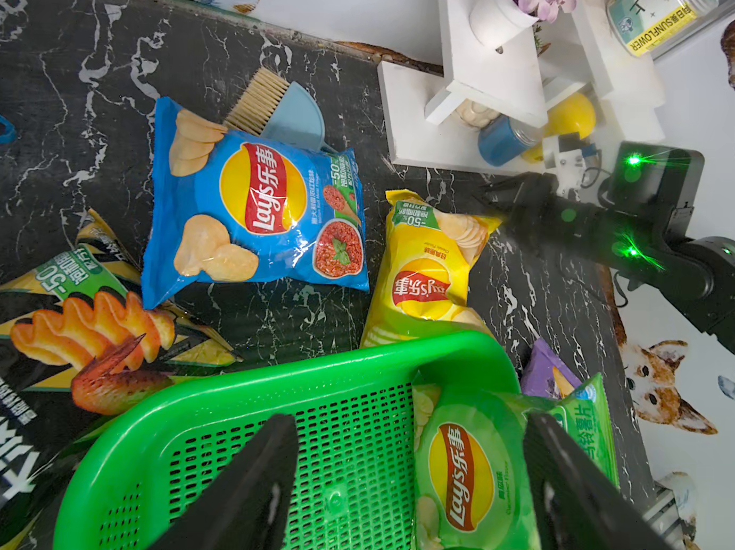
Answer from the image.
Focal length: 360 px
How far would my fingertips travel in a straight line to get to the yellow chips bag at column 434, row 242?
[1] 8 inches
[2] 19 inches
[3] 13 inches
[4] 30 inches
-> 3
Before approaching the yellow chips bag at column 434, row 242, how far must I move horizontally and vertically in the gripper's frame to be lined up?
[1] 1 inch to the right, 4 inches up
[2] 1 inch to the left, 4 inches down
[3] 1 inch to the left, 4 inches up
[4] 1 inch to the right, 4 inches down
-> 4
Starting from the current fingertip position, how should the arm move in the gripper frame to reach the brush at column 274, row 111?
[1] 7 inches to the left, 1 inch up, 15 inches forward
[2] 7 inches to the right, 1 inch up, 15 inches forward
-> 1
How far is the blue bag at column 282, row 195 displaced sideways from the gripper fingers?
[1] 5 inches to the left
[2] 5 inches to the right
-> 1
